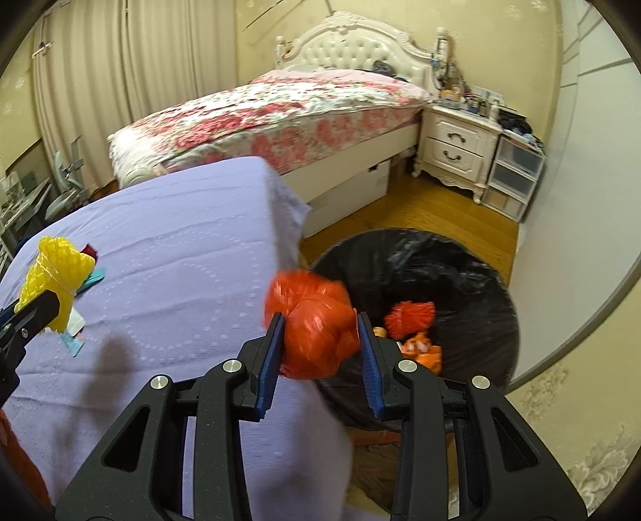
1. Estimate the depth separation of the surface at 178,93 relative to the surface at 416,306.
165 cm
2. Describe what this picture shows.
A gripper holds a crumpled orange plastic bag near a black-lined trash bin and a purple-covered table, in a bedroom with a floral-covered bed and a cream nightstand.
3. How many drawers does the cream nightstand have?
The cream nightstand has two drawers.
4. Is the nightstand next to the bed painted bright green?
No, the nightstand next to the bed is cream-coloured.
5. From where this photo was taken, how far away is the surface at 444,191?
151 cm
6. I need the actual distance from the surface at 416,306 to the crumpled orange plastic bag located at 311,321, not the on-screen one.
25 cm
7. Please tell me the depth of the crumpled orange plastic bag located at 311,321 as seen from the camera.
11 cm
